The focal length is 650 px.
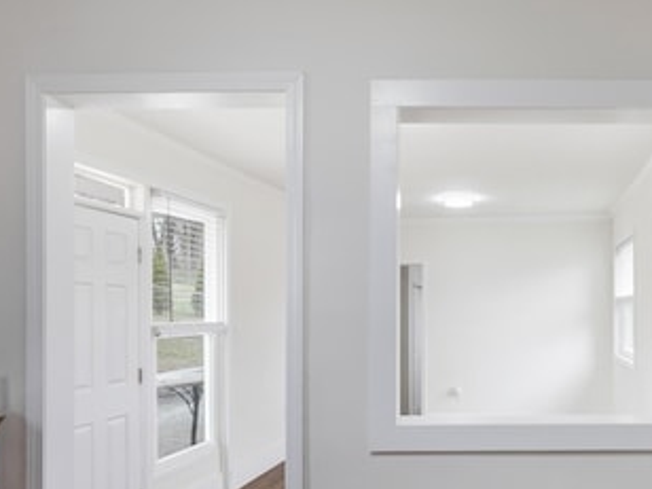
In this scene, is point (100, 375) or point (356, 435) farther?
point (100, 375)

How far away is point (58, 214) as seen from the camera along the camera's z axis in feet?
8.64

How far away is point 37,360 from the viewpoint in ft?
8.19

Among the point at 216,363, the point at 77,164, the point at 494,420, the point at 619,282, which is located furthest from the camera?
the point at 619,282

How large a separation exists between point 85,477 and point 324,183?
2.12 meters

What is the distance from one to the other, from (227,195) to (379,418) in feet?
10.1

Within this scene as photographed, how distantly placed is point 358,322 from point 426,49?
100 centimetres

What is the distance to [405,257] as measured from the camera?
7.51 m

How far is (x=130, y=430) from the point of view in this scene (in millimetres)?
3843

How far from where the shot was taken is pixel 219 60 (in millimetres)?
2496

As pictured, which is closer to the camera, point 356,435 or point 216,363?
point 356,435

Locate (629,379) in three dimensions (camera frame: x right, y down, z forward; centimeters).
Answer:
(287, 127, 567)

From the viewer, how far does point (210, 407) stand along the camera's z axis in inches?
191

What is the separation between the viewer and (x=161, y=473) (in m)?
4.12

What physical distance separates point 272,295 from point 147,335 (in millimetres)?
1875

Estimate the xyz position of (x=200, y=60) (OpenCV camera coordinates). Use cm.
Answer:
(-42, -64, 251)

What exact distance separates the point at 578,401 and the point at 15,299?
239 inches

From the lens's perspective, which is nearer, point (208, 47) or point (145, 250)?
point (208, 47)

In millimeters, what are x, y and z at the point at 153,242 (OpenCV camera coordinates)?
(-1009, 6, 4226)

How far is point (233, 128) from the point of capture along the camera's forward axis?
400 cm

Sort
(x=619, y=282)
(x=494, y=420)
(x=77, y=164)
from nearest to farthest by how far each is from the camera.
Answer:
1. (x=494, y=420)
2. (x=77, y=164)
3. (x=619, y=282)

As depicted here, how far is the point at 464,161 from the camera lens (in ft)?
15.6

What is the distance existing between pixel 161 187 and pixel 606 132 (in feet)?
9.00
